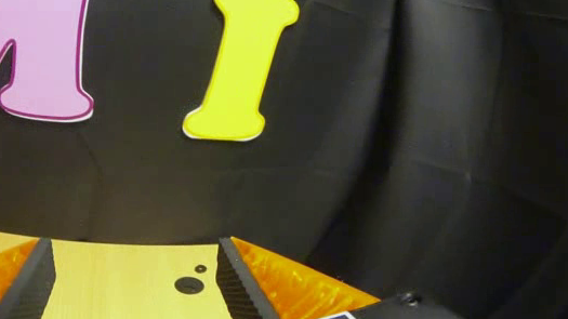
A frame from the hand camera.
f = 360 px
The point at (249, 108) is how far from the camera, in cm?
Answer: 60.8 cm
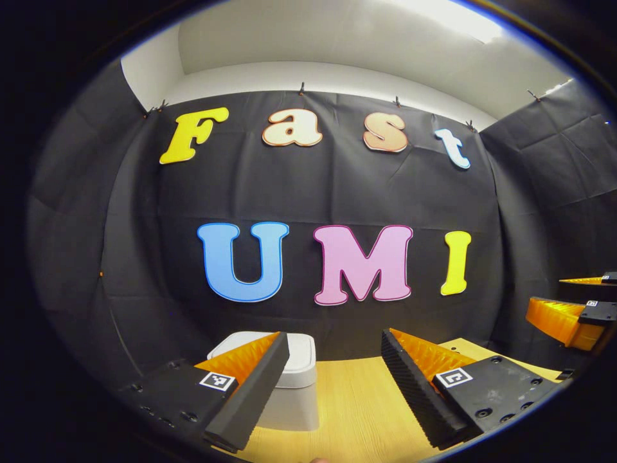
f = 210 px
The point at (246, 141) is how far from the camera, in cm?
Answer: 71.8 cm
